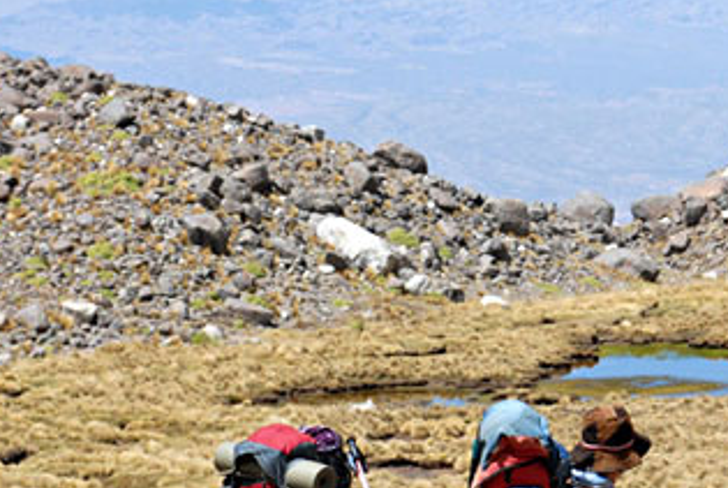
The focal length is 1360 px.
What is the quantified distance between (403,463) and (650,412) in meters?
6.19

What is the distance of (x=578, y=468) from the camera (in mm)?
6492

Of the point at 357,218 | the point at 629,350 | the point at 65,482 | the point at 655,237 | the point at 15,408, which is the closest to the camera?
the point at 65,482

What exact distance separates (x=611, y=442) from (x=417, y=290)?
37279mm

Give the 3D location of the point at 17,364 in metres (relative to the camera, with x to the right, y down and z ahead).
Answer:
(-8.78, 3.11, 35.85)

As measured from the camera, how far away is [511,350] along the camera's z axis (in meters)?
36.3

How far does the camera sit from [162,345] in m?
37.8

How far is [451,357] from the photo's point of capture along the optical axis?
35879 millimetres

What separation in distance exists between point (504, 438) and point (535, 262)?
43.6 metres

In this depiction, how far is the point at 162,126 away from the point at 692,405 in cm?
2617

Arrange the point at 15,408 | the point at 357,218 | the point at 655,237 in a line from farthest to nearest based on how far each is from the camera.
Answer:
the point at 655,237, the point at 357,218, the point at 15,408

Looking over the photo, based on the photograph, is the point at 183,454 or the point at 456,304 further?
the point at 456,304

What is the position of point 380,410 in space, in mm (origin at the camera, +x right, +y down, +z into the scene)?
(359, 3727, 30508)

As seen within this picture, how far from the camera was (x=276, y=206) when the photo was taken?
46906mm

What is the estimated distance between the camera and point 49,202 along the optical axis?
45.1 m

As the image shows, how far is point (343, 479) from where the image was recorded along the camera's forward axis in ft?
25.5

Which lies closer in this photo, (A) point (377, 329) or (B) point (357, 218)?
(A) point (377, 329)

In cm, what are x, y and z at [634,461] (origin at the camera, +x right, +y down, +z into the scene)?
(129, 104, 640)

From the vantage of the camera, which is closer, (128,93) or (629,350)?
(629,350)

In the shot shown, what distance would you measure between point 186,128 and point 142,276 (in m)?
10.5

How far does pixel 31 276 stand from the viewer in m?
41.5

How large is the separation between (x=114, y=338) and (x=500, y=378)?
11209 mm

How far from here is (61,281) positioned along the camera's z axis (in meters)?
41.3
